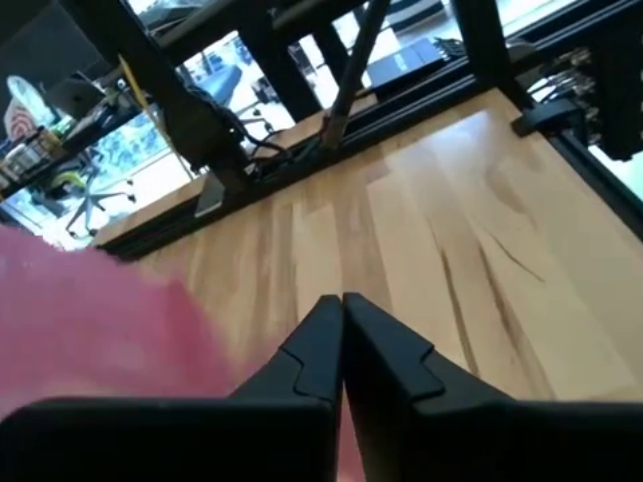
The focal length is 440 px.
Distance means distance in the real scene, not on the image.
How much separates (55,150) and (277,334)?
7.000 feet

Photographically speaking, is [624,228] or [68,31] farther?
[68,31]

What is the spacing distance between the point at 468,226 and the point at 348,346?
0.346 m

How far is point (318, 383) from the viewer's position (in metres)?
0.064

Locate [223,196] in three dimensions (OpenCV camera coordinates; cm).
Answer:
(-15.1, -6.8, 65.4)

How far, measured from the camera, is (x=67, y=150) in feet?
6.371

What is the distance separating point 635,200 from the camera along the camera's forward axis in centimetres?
34.9

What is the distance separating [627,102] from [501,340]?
41.8cm

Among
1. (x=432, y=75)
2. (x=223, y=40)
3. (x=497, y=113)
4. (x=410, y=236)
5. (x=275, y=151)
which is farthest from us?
(x=223, y=40)

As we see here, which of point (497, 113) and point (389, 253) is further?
point (497, 113)

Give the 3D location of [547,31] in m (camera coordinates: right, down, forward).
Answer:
(0.276, -0.258, 0.550)

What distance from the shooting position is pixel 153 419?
0.034 meters

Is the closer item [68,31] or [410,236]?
[410,236]

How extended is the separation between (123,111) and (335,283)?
174.9 cm

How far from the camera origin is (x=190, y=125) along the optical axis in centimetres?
54.6

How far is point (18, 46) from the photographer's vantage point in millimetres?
2849

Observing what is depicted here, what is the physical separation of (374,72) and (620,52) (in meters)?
0.303

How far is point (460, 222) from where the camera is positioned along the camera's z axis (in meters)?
0.420

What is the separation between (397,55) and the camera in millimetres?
667

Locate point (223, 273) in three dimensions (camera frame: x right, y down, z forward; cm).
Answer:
(-12.8, 4.2, 55.2)

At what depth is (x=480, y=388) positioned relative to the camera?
63mm

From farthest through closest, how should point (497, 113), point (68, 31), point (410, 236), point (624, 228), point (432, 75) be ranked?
point (68, 31) → point (432, 75) → point (497, 113) → point (410, 236) → point (624, 228)

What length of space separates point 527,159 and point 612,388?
9.41 inches
